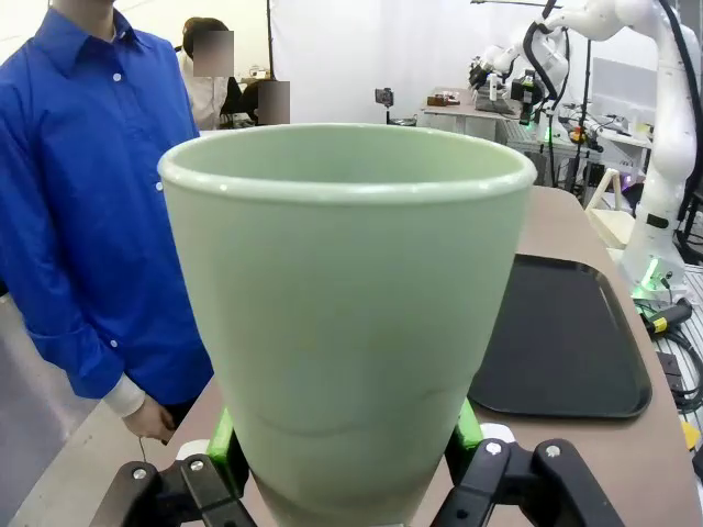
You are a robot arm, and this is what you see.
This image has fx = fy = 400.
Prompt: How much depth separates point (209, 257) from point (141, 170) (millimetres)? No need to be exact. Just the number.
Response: 442

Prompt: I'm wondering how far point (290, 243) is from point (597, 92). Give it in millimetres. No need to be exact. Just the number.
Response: 2552

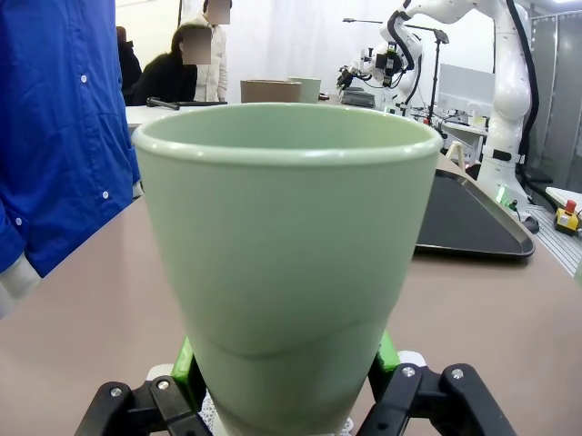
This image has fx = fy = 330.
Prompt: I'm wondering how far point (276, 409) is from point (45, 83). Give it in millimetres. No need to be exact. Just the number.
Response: 530

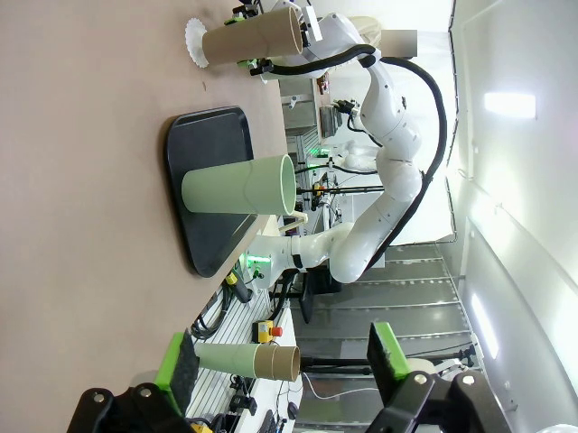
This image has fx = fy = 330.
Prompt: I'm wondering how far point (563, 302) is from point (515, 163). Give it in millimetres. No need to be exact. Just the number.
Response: 1281

